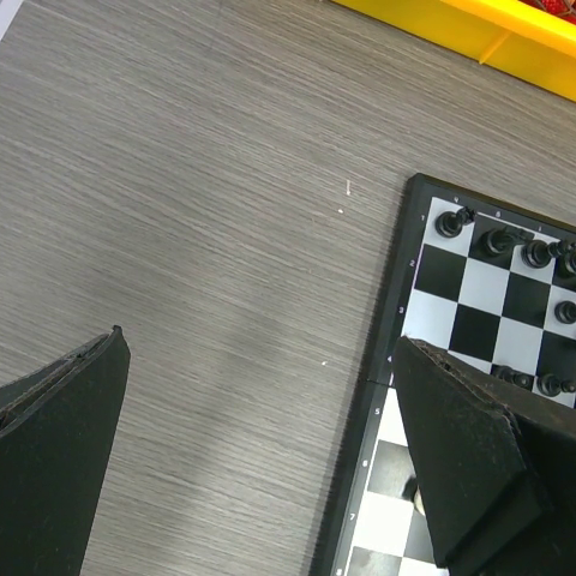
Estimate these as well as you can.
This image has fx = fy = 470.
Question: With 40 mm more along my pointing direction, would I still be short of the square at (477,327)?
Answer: yep

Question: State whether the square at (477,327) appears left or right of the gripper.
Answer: right

